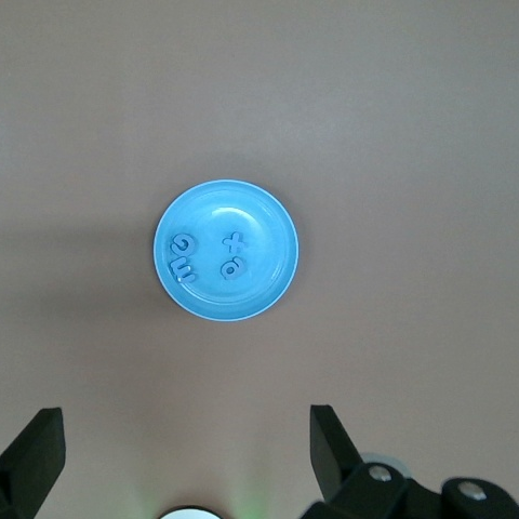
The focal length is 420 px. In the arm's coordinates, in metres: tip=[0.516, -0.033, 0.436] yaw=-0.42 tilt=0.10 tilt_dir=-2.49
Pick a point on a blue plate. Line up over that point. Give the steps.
Blue plate: pixel (225, 237)
Spot straight below the gripper: (217, 241)
Error right in the image: about 0.011 m
Error up in the image: about 0.005 m
Image right, in the arm's axes = (cos(yaw), sin(yaw)) = (cos(-0.42), sin(-0.42)) = (0.913, -0.408)
Image up, in the arm's axes = (-sin(yaw), cos(yaw)) = (0.408, 0.913)
Move = error right * image right + error up * image up = 0.011 * (0.913, -0.408) + 0.005 * (0.408, 0.913) = (0.012, 0.000) m
New position = tip + move = (0.516, -0.033) + (0.012, 0.000) = (0.528, -0.033) m
Length of the move = sqrt(0.012^2 + 0.000^2) = 0.012 m
Lined up before moving (within 0.02 m)? 0.012 < 0.02, so yes
